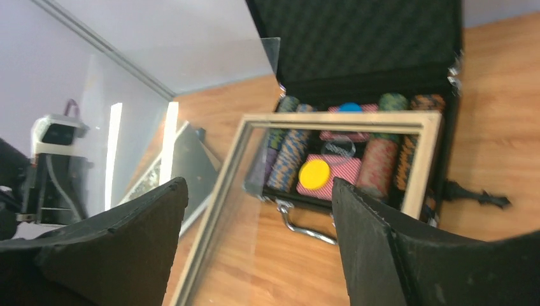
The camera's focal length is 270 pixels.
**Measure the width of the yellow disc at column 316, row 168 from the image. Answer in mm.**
48 millimeters

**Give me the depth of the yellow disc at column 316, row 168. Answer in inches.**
16.3 inches

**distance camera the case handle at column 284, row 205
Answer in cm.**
40.8 centimeters

